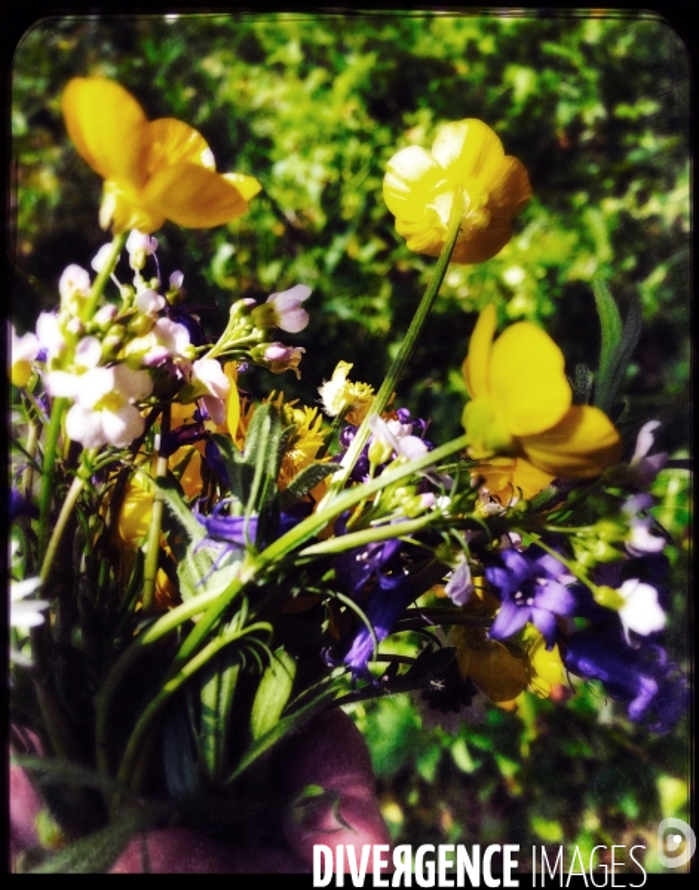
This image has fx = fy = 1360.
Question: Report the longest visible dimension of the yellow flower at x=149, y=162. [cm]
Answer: Around 2.9 centimeters

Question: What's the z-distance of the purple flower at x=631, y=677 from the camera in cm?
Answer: Around 20.1 centimeters

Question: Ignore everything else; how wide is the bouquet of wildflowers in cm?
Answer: Around 9.8 centimeters

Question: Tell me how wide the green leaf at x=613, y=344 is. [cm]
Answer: Around 0.5 centimeters

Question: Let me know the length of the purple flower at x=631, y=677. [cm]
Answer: Around 2.0 centimeters

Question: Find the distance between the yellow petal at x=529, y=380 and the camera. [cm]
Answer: Around 18.0 centimeters

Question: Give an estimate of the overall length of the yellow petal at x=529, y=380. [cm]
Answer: Around 1.9 centimeters

